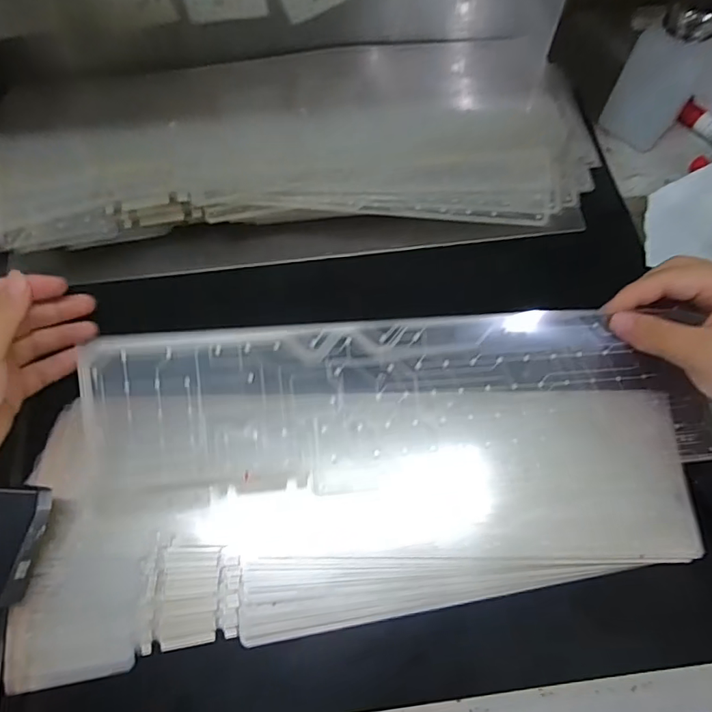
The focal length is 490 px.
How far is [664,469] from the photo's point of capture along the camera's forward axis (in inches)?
12.30

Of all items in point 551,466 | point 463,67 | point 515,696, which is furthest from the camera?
point 463,67

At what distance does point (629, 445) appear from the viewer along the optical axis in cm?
32.0

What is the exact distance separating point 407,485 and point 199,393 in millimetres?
148

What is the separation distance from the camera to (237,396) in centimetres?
32.1

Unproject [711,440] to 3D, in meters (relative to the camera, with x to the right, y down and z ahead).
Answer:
(0.244, 0.059, 0.320)

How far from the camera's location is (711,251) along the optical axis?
1.297ft

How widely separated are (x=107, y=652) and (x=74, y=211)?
29.5 cm

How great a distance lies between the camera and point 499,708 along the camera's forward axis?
257 millimetres

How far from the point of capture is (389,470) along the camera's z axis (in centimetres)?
31.5

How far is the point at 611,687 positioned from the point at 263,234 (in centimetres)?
41.0

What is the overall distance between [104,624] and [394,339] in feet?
0.831

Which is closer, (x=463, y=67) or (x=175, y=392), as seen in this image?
(x=175, y=392)

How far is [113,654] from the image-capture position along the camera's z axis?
10.84 inches

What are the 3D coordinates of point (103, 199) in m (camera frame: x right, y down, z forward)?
(-0.179, -0.107, 0.374)

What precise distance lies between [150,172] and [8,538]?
26.7 cm

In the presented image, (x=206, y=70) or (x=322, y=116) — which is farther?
(x=206, y=70)

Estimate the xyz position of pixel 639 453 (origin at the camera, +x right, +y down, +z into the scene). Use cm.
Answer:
(19.3, 6.8, 31.8)

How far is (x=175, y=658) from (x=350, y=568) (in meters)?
0.117

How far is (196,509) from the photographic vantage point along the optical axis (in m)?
0.306

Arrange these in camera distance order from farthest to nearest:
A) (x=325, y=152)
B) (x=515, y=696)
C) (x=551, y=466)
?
(x=325, y=152), (x=551, y=466), (x=515, y=696)

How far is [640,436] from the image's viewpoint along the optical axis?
323mm
